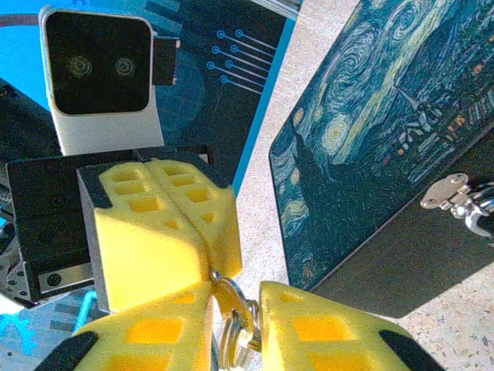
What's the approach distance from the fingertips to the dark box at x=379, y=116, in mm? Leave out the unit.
119
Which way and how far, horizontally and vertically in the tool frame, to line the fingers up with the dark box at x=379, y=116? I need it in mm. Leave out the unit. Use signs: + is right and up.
[+86, +20]
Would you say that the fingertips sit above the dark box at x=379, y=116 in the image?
no
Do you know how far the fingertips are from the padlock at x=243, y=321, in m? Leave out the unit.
0.009
